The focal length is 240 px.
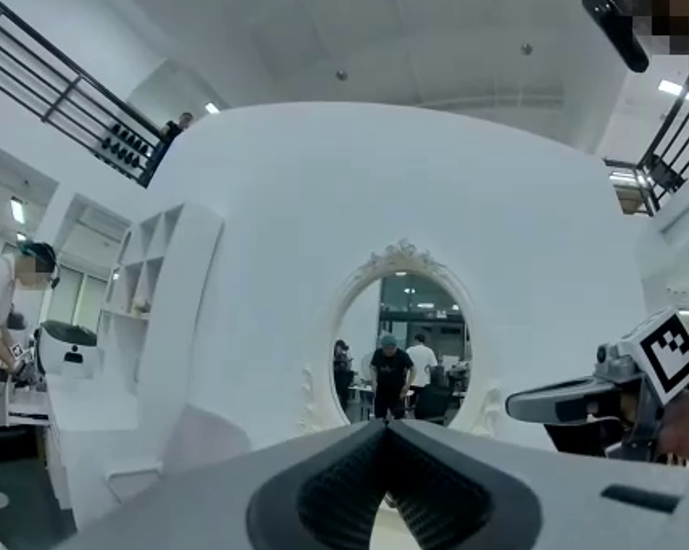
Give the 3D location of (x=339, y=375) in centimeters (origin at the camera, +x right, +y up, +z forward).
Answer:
(-2.2, -33.8, 78.3)

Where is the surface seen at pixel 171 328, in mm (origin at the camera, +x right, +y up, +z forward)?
(-850, -238, 1070)

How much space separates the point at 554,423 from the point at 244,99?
541.0 cm

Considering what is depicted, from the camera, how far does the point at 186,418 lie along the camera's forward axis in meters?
0.950

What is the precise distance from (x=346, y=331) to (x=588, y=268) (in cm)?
83.9

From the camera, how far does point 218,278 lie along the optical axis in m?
1.242

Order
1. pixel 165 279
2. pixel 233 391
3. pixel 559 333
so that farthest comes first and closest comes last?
pixel 165 279 > pixel 233 391 > pixel 559 333

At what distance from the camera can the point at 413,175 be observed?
951mm

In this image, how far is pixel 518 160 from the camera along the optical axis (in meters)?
0.781

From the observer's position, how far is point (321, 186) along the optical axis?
1.151 meters

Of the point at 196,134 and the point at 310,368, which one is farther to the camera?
the point at 196,134

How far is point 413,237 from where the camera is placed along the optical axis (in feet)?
2.765

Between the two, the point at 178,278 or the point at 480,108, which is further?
the point at 480,108

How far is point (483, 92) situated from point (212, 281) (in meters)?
5.521

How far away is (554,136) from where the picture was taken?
3732mm

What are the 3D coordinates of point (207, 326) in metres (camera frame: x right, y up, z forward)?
(-0.697, -0.245, 1.152)

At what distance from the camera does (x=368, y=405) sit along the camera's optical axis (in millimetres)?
707

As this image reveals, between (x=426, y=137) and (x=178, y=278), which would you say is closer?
(x=426, y=137)

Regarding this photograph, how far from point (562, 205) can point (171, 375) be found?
5.890 feet

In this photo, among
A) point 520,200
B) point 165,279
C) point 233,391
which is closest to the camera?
point 520,200

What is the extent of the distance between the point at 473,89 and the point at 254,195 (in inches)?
193.96

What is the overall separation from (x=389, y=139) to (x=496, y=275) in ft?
2.683

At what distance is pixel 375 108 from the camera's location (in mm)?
1248
